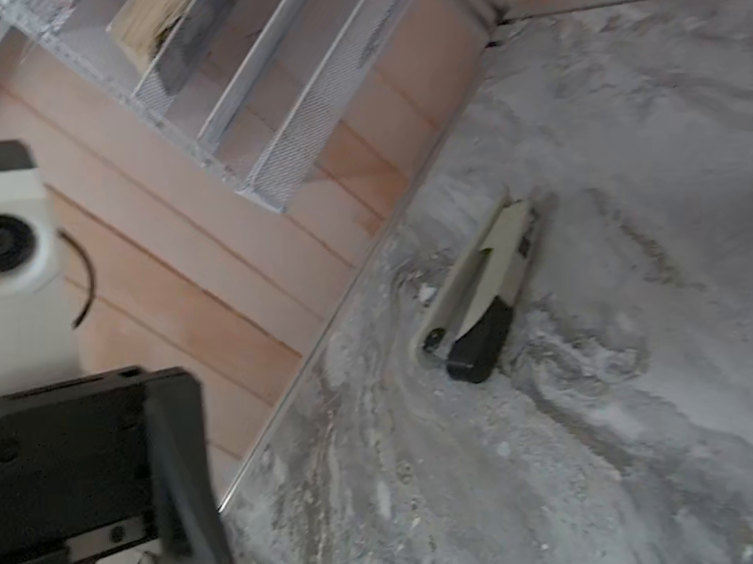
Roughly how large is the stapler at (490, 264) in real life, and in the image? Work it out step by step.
True size: about 14.9 cm
Edge pixels: (446, 371), (518, 199)
Apparent size = sqrt((518 - 446)^2 + (371 - 199)^2) = 186 px
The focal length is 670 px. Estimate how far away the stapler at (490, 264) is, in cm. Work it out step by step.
Distance from the camera = focal length * true size / apparent size = 670 * 14.9 / 186 = 53.7 cm
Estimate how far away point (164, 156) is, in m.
0.682
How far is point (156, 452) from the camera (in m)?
0.216
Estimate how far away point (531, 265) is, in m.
0.540
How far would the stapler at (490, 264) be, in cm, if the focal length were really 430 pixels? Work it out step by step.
Distance from the camera = focal length * true size / apparent size = 430 * 14.9 / 186 = 34.4 cm
